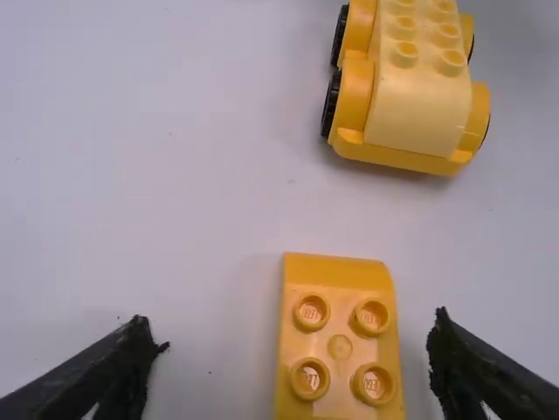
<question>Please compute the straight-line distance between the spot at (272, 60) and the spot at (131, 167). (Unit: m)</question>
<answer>0.09m.</answer>
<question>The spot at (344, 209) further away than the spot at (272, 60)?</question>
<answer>No.</answer>
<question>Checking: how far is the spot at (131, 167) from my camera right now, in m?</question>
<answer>0.13m.</answer>
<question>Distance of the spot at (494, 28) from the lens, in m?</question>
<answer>0.20m.</answer>
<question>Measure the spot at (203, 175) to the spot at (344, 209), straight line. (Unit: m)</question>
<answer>0.06m.</answer>
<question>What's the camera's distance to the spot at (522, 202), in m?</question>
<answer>0.14m.</answer>
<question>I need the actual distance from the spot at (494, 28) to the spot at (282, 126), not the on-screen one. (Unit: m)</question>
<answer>0.16m.</answer>
